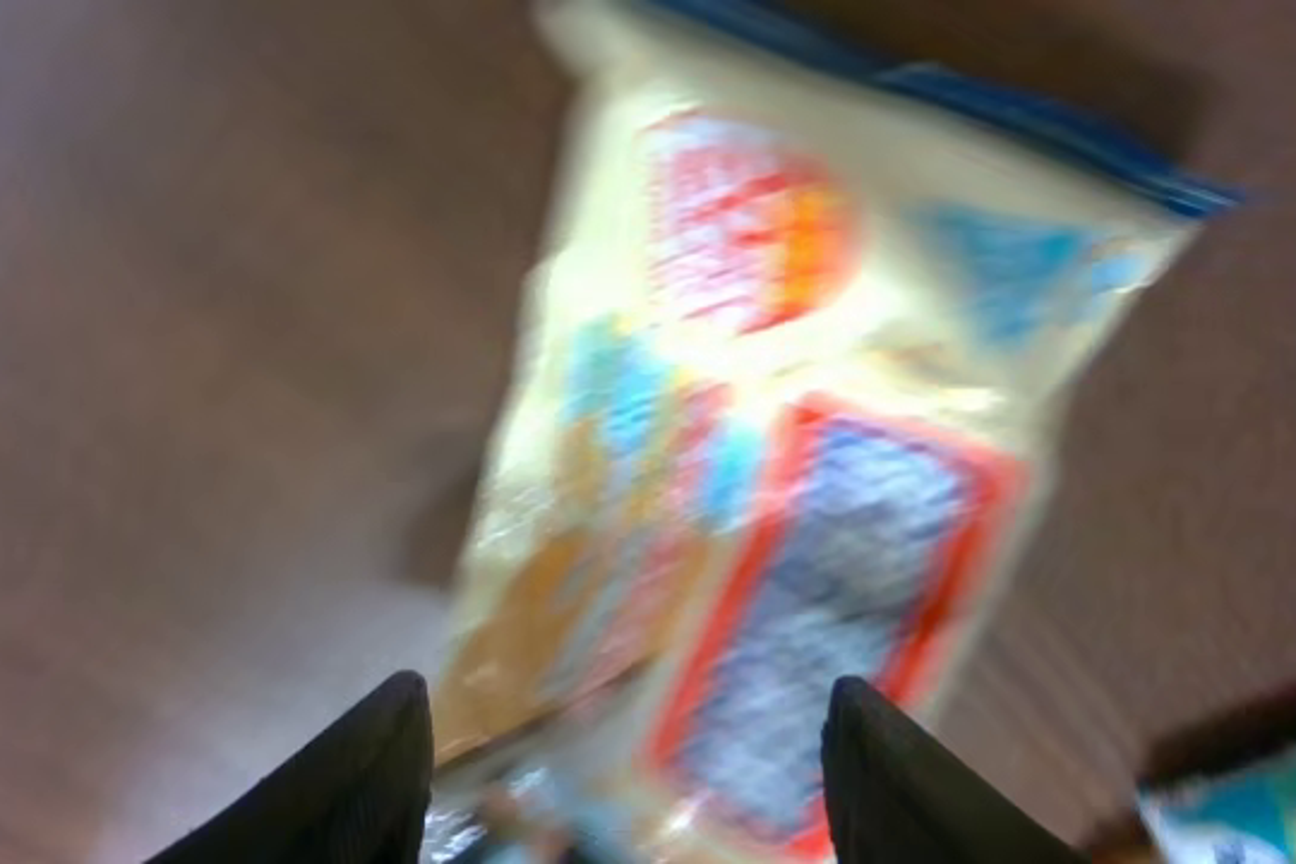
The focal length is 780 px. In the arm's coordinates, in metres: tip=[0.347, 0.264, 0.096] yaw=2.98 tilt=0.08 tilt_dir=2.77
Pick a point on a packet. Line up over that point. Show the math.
Packet: at (862, 238)
Spot straight below the gripper: (593, 392)
Offset right in the picture ≈ 0.059 m
Offset up in the picture ≈ 0.037 m
Picture right, in the arm's axes = (cos(yaw), sin(yaw)) = (cos(2.98), sin(2.98)) = (-0.987, 0.161)
Picture up, in the arm's axes = (-sin(yaw), cos(yaw)) = (-0.161, -0.987)
Move = offset right × picture right + offset up × picture up = 0.059 × (-0.987, 0.161) + 0.037 × (-0.161, -0.987) = (-0.064, -0.027) m
Target = tip + move = (0.347, 0.264) + (-0.064, -0.027) = (0.283, 0.237) m
Distance to move = √((-0.064)² + (-0.027)²) = 0.069 m
Already lined up (within 0.02 m)? 0.069 ≥ 0.02, so no
